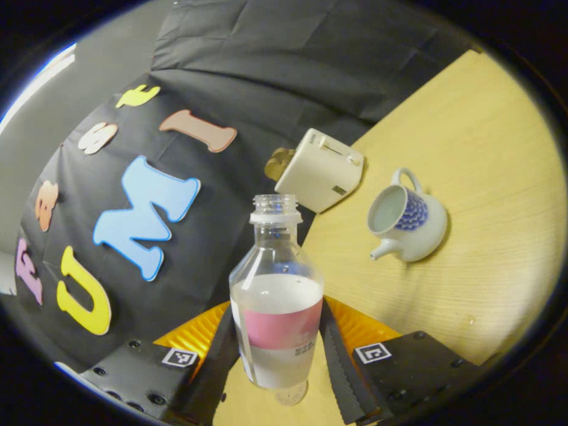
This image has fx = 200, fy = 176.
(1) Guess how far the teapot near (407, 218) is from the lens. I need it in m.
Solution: The camera is 0.137 meters from the teapot near (407, 218).
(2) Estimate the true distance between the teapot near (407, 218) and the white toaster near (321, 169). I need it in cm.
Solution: Looks like 27.4 centimeters.
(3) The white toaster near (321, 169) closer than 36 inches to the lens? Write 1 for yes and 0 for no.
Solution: 1
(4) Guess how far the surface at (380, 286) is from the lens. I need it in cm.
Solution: I'd estimate 19.3 centimeters.
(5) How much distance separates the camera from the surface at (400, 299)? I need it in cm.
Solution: It's about 15.1 centimeters away.
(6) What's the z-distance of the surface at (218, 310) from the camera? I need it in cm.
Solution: The surface at (218, 310) sits about 11.3 centimeters away.
